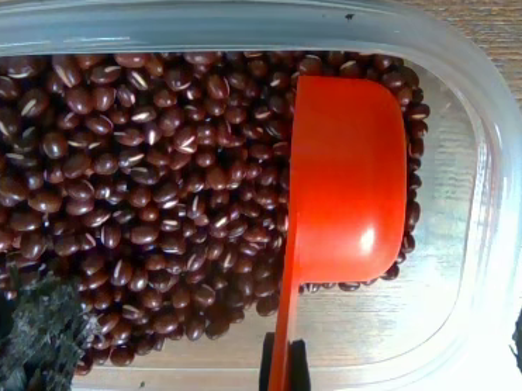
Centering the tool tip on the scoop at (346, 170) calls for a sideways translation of 0.010 m right.
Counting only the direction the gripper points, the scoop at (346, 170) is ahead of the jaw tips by 0.027 m.
